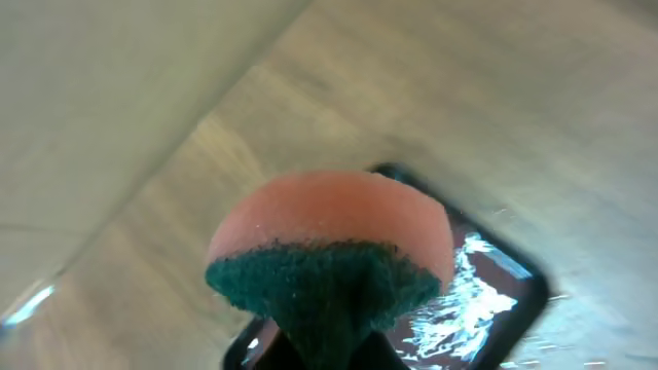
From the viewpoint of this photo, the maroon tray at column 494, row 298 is 32 centimetres away.
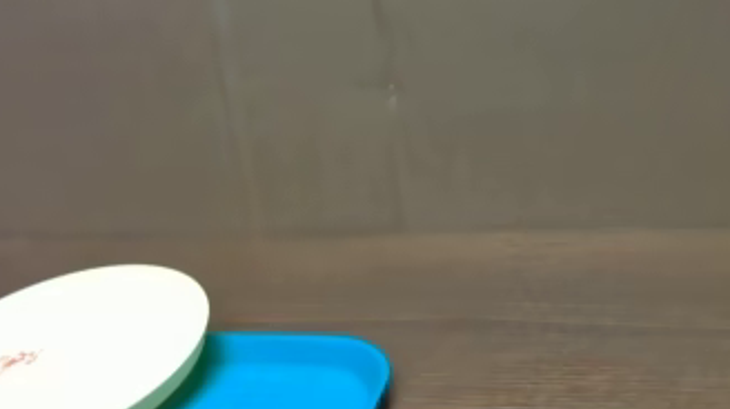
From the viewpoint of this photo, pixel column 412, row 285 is 56 centimetres away.
